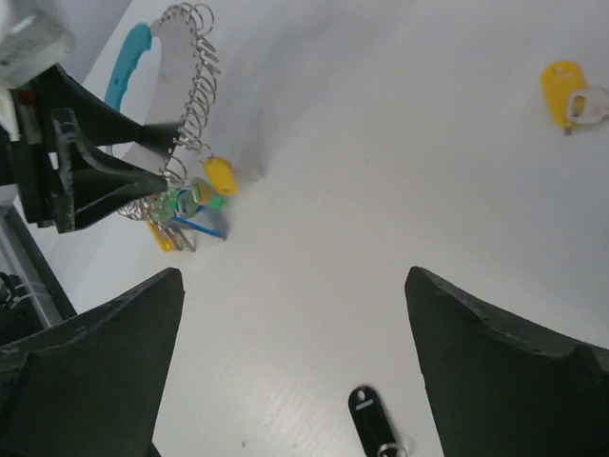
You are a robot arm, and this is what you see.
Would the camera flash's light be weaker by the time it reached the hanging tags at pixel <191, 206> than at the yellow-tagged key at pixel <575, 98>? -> Yes.
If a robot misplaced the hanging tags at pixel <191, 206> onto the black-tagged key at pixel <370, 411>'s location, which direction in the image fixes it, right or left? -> Left.
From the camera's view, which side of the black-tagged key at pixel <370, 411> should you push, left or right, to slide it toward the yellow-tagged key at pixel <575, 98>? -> Left.
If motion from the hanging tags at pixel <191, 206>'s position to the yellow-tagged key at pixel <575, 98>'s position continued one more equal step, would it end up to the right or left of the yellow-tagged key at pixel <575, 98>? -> Right.
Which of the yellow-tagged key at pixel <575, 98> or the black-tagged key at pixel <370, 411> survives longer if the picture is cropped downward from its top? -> The black-tagged key.
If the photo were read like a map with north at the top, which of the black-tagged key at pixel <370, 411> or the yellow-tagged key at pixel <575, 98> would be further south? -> The black-tagged key.
